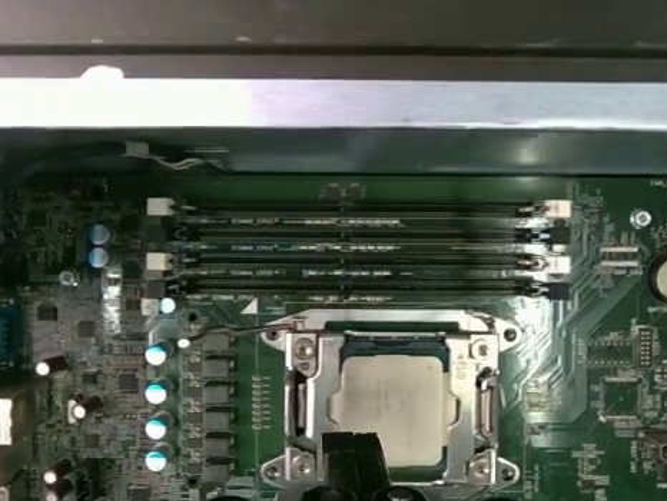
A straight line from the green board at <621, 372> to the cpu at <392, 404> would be 9.4 centimeters long.
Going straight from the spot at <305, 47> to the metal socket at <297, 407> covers 17.3 centimeters.
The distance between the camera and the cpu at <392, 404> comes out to 22.0 centimeters.
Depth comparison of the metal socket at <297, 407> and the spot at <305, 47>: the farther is the metal socket at <297, 407>.
